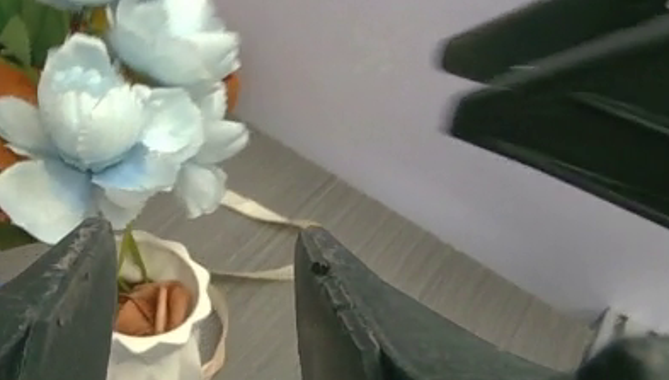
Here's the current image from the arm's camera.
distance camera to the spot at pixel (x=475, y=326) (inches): 28.8
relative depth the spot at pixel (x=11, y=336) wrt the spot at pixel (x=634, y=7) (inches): -8.7
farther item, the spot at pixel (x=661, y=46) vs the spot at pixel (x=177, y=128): spot at pixel (x=177, y=128)
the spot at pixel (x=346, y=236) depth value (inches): 30.3
